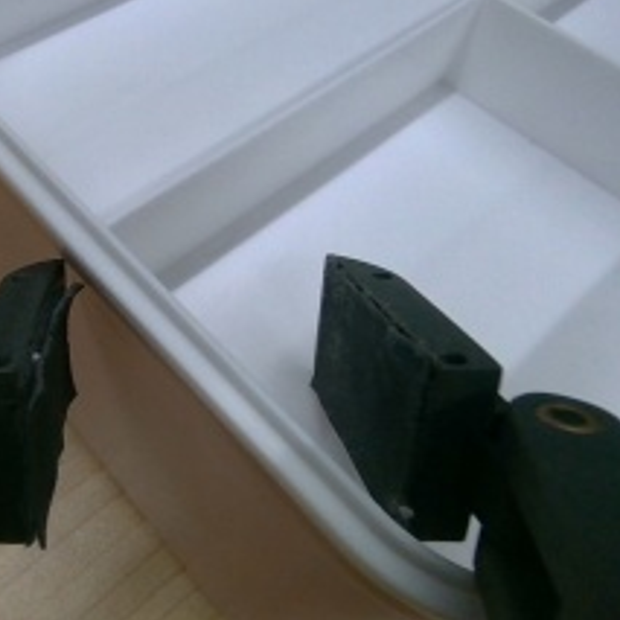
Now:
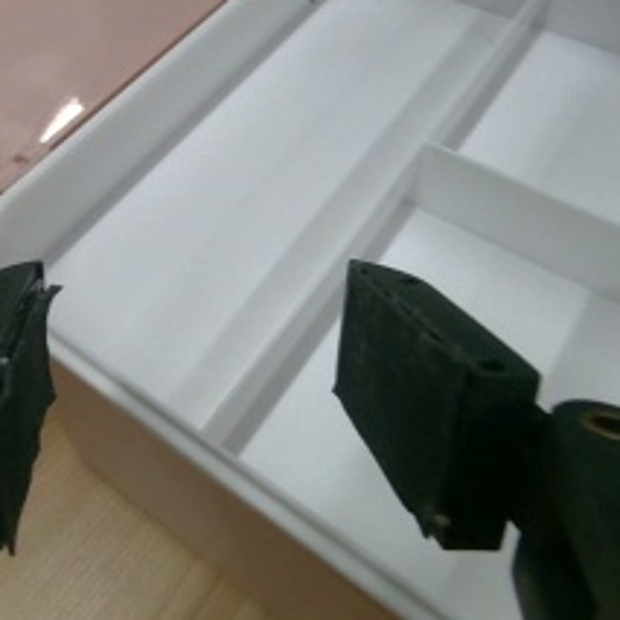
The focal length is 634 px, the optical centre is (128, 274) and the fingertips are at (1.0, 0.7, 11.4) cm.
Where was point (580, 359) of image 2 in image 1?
[611, 311]
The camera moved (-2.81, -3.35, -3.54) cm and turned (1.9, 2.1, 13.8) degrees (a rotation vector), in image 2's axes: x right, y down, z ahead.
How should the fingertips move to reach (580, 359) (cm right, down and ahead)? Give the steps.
In image 1: (611, 311)
Lens distortion: small
Corrected for the turn = (611, 311) rotated by (-1.9, -2.1, -13.8) degrees = (573, 220)
Disparity in y = 220 - 359 = -139 px
Pixels from centre = 220 - 274 = -54 px
Depth = (focal length * move down - pixels from centre * move ahead) / disparity = (634 * (-3.35) - (-54) * (-3.54)) / (-139) = (-2123.9 - 191.16) / (-139) = -2315.06 / (-139) = 16.7 cm
Right of the camera ≈ 12.1 cm
Down from the camera ≈ 2.3 cm
From the fingertips = (right, down, depth) - fingertips = (12.1, 2.3, 16.7) - (1.0, 0.7, 11.4) = (11.1, 1.6, 5.3) cm
Would the fingertips close on that exact spot? no
